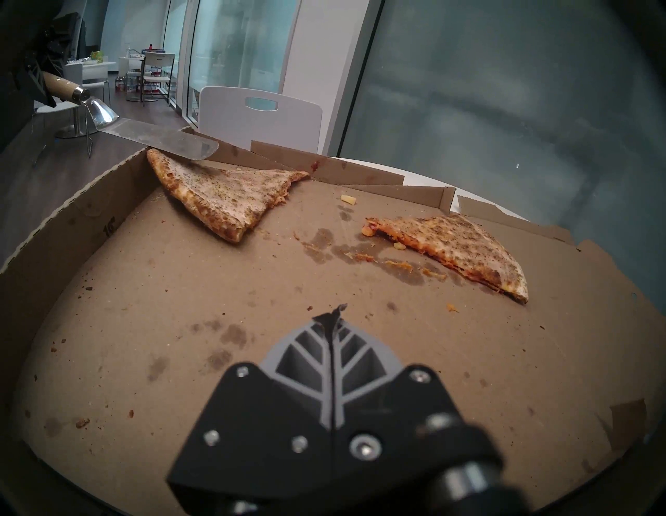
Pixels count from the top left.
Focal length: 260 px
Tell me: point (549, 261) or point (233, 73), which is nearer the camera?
point (549, 261)
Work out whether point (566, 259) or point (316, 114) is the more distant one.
point (316, 114)
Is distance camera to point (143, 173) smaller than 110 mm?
no
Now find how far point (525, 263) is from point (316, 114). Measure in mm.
851 mm
